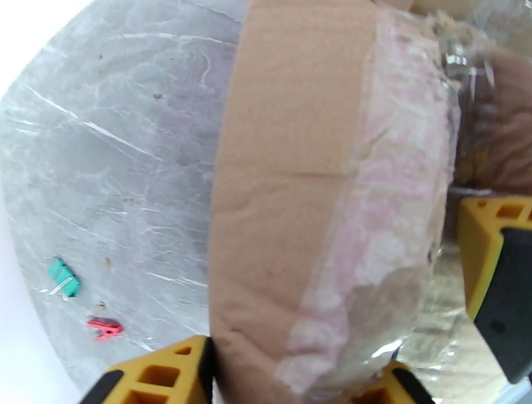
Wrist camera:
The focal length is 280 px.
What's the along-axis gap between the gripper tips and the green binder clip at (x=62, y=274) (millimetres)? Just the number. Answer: 149
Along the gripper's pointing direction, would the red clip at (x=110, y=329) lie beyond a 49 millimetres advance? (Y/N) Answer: Y
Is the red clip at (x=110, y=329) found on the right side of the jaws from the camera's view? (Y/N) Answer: N
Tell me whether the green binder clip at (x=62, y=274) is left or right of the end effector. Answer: left
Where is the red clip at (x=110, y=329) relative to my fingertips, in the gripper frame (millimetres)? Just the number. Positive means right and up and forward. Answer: -176, -163, 115
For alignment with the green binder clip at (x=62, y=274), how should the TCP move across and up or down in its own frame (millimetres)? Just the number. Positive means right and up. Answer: -250, -115
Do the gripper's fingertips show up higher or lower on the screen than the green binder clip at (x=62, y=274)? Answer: lower
